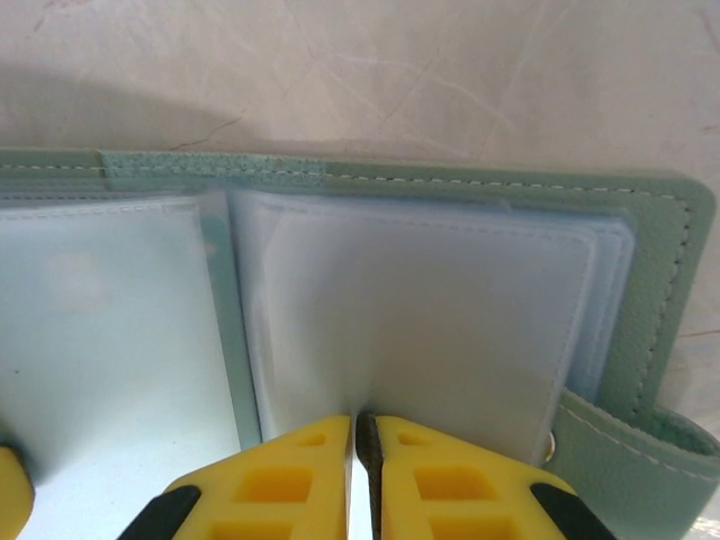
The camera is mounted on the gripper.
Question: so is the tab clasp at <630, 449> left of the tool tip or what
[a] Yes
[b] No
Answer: [b]

